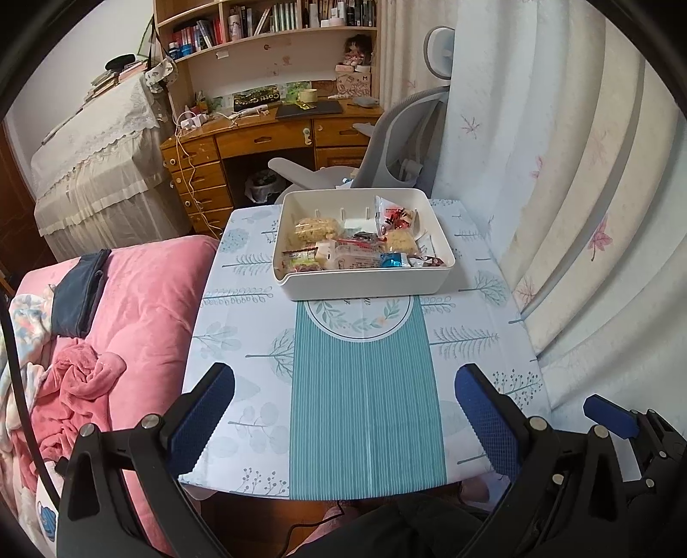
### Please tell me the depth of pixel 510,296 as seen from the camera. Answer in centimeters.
48.8 centimeters.

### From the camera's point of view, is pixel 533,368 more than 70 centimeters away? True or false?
False.

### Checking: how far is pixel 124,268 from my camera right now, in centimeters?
74.7 centimeters.

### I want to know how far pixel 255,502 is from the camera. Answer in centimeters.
72.2 centimeters.

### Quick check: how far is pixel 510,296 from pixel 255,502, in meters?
1.070 meters.

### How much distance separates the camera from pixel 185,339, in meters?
0.648 meters.

